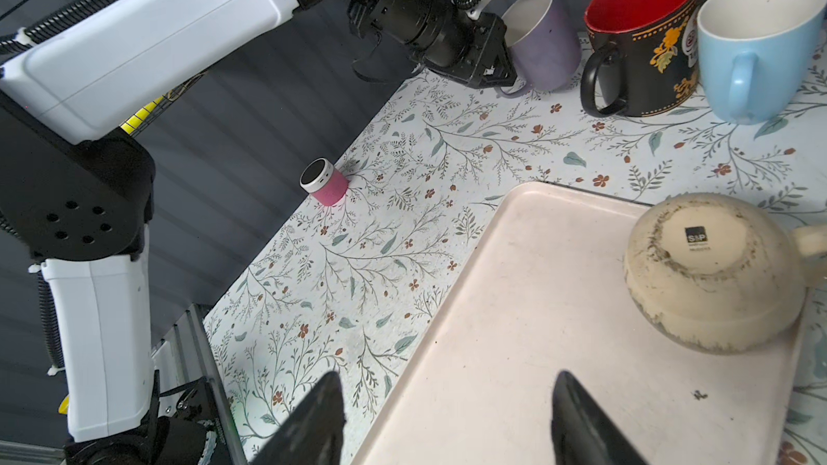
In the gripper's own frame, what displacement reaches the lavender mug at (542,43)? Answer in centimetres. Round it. right 10 centimetres, then up 5 centimetres, then forward 37 centimetres
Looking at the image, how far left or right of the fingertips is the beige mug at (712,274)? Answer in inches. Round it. right 6 inches
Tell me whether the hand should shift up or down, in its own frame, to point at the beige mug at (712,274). down
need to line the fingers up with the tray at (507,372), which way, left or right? right
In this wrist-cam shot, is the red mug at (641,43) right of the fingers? yes
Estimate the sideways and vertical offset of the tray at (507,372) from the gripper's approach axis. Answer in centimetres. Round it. right 5 centimetres, then down 19 centimetres
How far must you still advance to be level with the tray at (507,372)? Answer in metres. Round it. approx. 0.15 metres
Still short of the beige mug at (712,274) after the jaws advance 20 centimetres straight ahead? no
